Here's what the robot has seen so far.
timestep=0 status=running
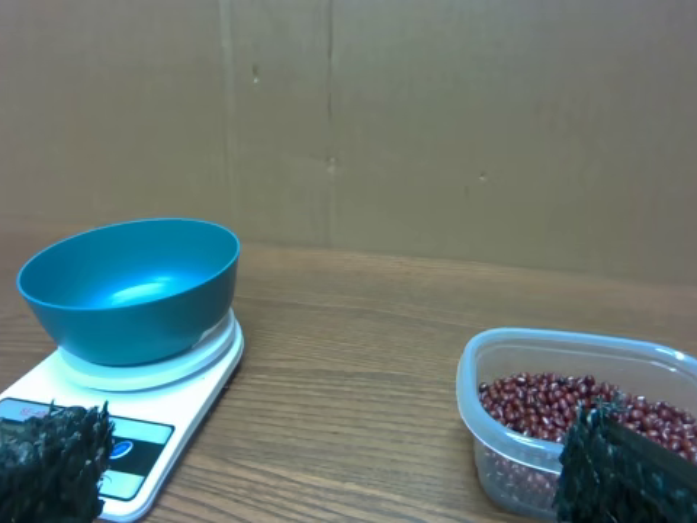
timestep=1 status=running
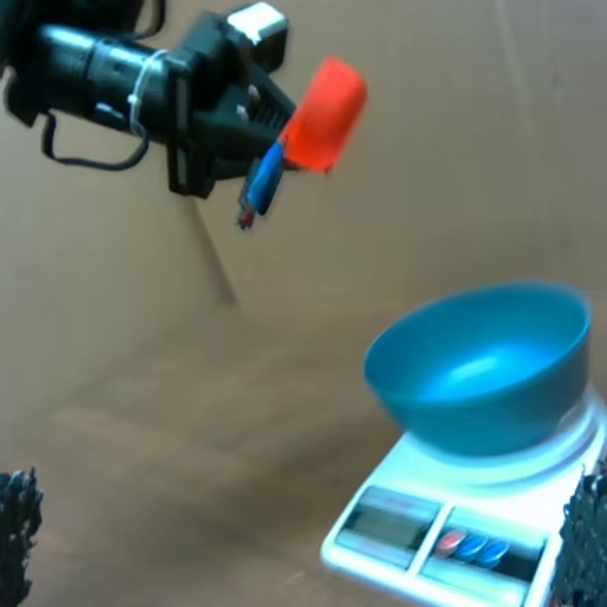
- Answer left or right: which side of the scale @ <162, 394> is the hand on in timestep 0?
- right
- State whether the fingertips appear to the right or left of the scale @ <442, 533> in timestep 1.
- left
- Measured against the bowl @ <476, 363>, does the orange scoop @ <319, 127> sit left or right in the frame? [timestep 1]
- left
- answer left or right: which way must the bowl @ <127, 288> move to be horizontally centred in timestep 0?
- right
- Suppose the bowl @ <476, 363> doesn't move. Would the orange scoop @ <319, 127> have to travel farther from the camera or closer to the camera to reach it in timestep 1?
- farther
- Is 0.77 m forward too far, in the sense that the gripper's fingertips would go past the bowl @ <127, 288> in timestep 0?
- yes
